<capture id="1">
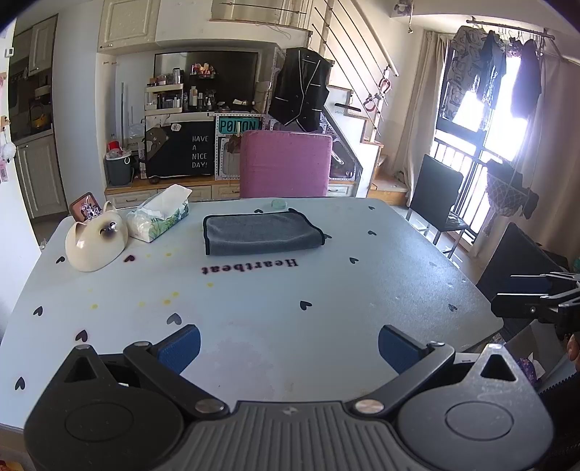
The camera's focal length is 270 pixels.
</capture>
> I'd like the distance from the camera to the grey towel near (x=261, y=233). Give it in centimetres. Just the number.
69.4
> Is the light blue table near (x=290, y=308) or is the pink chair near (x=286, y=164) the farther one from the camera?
pink chair
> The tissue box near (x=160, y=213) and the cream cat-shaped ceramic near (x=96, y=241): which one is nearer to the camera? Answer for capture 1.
cream cat-shaped ceramic
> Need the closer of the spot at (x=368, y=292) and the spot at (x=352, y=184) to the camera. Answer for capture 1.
spot at (x=368, y=292)
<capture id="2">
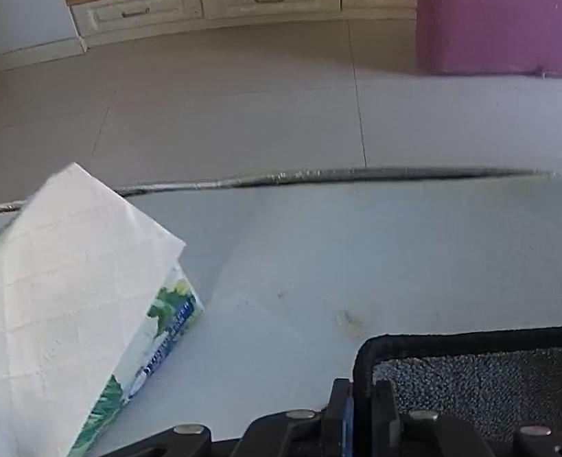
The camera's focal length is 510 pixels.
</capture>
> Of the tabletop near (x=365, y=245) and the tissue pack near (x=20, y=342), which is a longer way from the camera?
tabletop
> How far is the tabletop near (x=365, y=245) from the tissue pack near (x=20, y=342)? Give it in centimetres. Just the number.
17.9
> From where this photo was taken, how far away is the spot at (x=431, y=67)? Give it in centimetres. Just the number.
150.0
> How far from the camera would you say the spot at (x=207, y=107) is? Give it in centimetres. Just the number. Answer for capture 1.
187.2
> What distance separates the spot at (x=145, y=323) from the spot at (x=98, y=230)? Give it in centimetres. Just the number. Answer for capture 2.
4.4
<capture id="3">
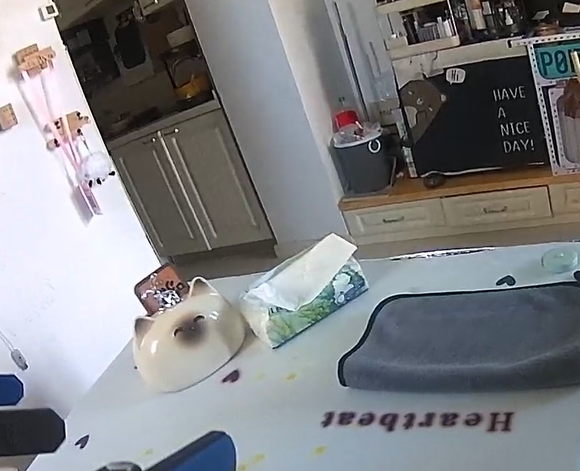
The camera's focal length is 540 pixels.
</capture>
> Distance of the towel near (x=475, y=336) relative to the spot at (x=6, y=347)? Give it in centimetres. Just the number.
110.7
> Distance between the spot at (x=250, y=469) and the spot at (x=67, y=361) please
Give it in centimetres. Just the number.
94.7
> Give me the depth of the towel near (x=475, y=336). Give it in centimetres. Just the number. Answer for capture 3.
59.9
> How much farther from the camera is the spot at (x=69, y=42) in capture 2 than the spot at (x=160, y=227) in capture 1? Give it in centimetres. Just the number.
114.2
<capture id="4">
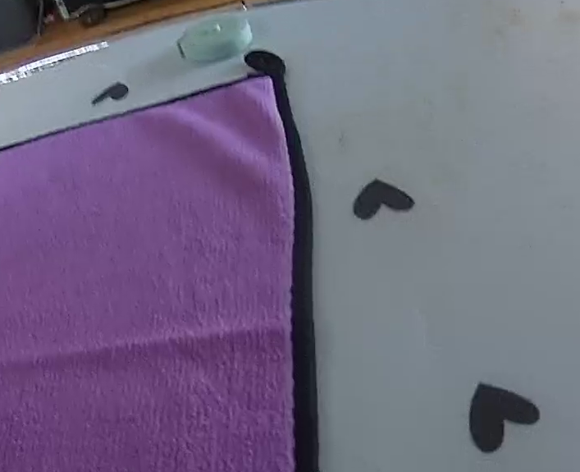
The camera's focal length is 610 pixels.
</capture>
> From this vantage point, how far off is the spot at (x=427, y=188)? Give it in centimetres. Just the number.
27.1
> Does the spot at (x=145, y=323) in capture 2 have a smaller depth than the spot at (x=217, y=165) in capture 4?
Yes.
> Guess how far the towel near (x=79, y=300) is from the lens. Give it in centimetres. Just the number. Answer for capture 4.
25.6
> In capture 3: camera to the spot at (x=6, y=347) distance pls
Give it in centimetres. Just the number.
118.0
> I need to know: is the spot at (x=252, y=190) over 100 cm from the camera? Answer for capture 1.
Yes.
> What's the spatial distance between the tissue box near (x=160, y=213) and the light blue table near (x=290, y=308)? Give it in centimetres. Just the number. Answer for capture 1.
40.2
